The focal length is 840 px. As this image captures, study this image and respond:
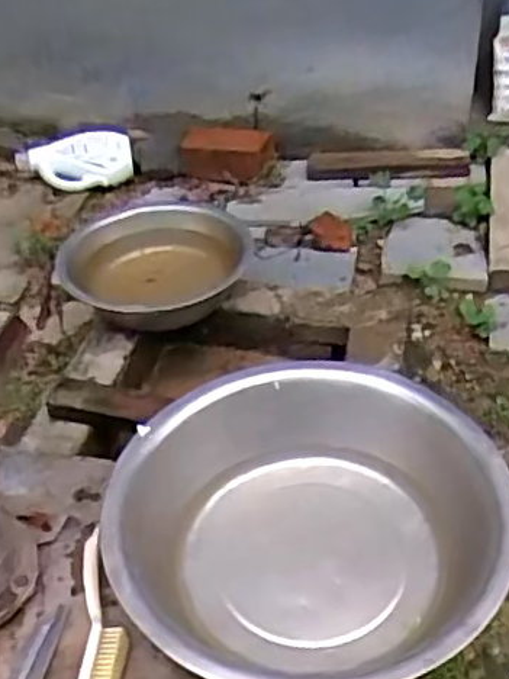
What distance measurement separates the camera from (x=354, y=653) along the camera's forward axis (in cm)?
88.1

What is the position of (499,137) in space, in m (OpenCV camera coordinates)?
(0.762, -0.624, 2.598)

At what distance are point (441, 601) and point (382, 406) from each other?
0.25m

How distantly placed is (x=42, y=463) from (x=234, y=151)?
179.2cm

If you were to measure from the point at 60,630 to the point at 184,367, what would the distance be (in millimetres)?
989

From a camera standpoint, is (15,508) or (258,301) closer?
(15,508)

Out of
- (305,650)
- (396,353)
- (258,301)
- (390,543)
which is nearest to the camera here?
(305,650)

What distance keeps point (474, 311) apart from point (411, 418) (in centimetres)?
108.8

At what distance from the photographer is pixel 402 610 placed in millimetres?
914

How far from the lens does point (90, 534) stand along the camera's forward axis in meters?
1.04

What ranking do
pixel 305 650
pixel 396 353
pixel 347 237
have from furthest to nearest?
pixel 347 237 > pixel 396 353 > pixel 305 650

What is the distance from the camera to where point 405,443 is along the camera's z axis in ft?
3.39

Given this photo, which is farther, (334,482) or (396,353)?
(396,353)

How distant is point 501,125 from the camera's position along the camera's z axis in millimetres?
2610

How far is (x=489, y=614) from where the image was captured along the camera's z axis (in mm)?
777

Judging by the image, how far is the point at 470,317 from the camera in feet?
6.71

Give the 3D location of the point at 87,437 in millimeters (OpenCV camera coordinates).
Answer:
(-304, 182, 1552)

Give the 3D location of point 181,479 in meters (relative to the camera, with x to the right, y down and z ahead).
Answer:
(-0.087, 0.170, 1.011)

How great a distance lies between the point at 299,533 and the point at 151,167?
185.1 cm

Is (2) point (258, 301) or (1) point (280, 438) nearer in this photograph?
(1) point (280, 438)

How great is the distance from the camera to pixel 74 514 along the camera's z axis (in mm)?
1059

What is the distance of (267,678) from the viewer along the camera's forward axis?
757mm

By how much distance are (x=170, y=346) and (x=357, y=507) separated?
0.91m
